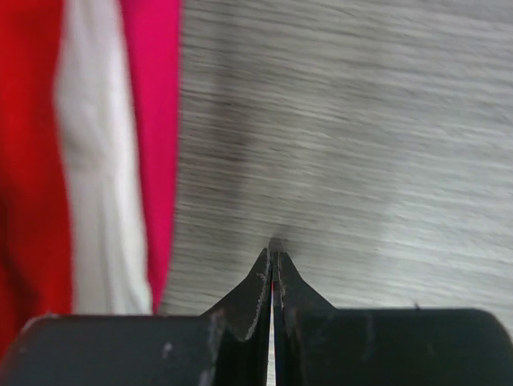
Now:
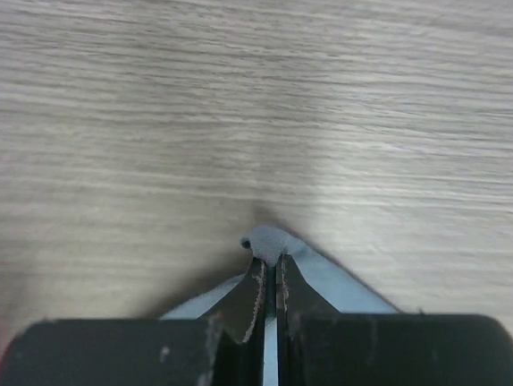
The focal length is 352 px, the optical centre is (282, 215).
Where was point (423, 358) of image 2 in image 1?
on the gripper
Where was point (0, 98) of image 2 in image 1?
out of view
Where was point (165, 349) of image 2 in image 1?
on the gripper
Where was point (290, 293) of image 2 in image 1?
on the gripper
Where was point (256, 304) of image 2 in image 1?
on the gripper
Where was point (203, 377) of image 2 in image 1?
on the gripper
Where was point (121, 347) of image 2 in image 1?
on the gripper
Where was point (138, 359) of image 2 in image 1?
on the gripper
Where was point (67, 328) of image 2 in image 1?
on the gripper
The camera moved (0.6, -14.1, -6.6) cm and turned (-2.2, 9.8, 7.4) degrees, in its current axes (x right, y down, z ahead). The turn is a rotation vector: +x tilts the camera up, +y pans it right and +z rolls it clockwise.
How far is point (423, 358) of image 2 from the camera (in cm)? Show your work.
In image 1: it moves with the camera, so can't triangulate
Estimated depth ≈ 3.1 cm
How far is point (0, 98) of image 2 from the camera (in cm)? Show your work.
In image 1: out of view, so can't triangulate
Estimated depth ≈ 12.7 cm
